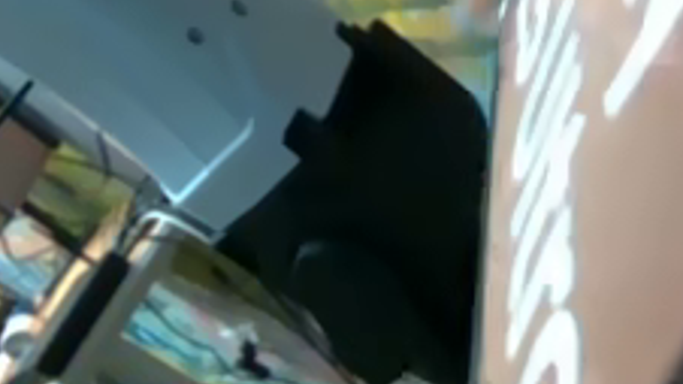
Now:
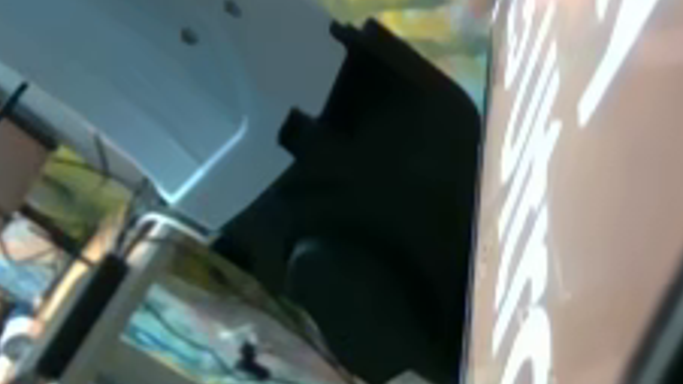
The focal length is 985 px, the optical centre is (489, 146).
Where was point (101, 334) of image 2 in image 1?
[102, 332]
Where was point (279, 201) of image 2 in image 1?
[283, 202]
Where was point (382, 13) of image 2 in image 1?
[386, 13]
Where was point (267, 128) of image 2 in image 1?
[272, 129]
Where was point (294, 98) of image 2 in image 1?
[300, 99]
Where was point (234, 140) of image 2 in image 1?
[239, 141]
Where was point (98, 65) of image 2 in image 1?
[102, 63]
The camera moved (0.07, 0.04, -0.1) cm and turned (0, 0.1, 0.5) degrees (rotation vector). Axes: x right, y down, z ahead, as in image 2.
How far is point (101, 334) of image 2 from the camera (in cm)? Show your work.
In image 1: (102, 332)
Lens distortion: small
Corrected for the turn = (102, 332) rotated by (0, -0.1, -0.5) degrees = (102, 336)
Parallax in y = 336 - 334 = 2 px, too small to triangulate
Depth by eye: about 137.9 cm
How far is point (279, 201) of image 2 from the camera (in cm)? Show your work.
In image 1: (283, 202)
Lens distortion: small
Corrected for the turn = (283, 202) rotated by (0, -0.1, -0.5) degrees = (282, 204)
Parallax in x = 282 - 279 = 3 px, too small to triangulate
Depth by eye: about 29.6 cm
